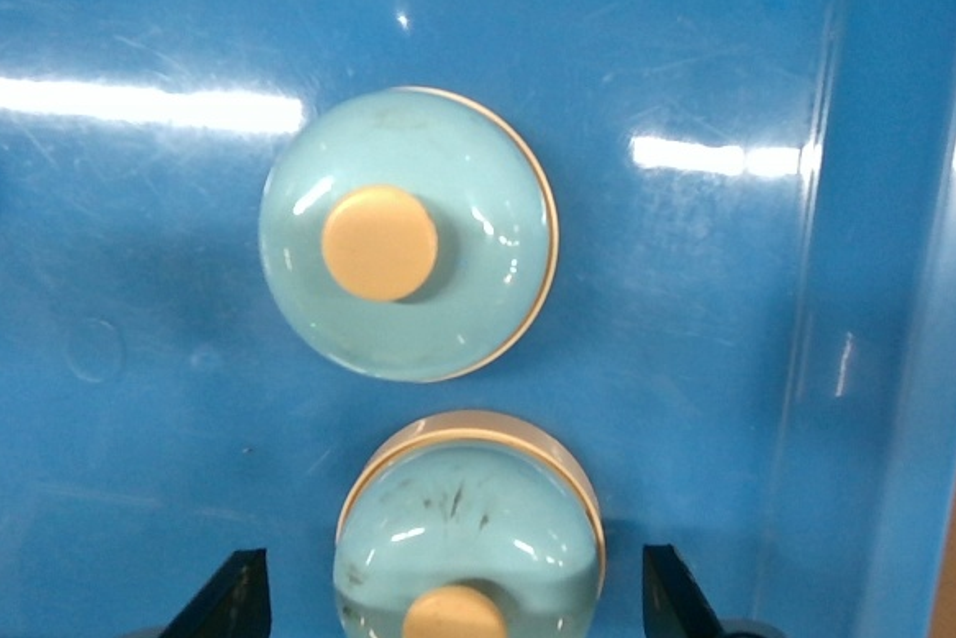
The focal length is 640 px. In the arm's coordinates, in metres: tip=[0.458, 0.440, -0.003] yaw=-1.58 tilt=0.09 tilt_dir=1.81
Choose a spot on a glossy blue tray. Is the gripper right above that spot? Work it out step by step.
Glossy blue tray: at (707, 343)
Where the gripper would land: (455, 558)
Gap right in the picture ≈ 0.062 m
Gap up in the picture ≈ 0.057 m
Picture right, in the arm's axes = (cos(yaw), sin(yaw)) = (cos(-1.58), sin(-1.58)) = (-0.009, -1.000)
Picture up, in the arm's axes = (-sin(yaw), cos(yaw)) = (1.000, -0.009)
Move = gap right × picture right + gap up × picture up = 0.062 × (-0.009, -1.000) + 0.057 × (1.000, -0.009) = (0.056, -0.063) m
Target = tip + move = (0.458, 0.440) + (0.056, -0.063) = (0.514, 0.377) m
Length of the move = √(0.056² + (-0.063)²) = 0.084 m
Lined up (within 0.02 m)? 0.084 ≥ 0.02, so no
